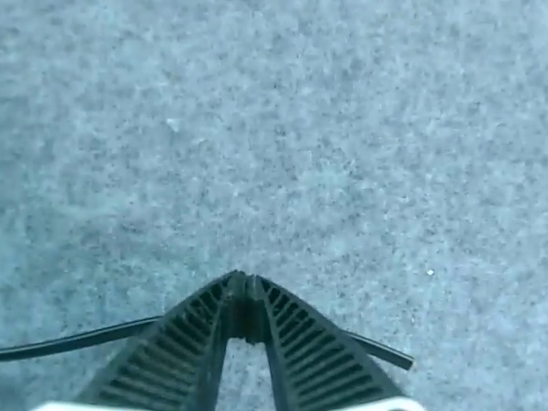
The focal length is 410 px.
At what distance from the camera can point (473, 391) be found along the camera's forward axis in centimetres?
14.0

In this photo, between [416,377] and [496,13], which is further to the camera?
[496,13]

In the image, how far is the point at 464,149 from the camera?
15.1 cm

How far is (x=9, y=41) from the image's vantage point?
14.2 cm

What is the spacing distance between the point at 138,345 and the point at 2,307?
65mm

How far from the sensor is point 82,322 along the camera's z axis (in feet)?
0.43

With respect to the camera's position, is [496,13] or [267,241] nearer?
[267,241]

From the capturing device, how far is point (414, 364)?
13.9 centimetres

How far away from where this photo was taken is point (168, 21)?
0.15 m

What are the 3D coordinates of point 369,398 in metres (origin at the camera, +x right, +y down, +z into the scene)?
(0.019, 0.038, 0.081)

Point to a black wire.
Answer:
(60, 341)

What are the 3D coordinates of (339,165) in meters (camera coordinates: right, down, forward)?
(0.023, -0.014, 0.146)

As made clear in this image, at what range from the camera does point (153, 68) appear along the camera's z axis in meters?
0.14

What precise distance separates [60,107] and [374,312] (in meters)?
0.13

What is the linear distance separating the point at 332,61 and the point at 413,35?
0.109ft

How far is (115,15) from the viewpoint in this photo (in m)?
0.15

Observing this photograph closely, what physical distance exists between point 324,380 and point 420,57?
12.3cm
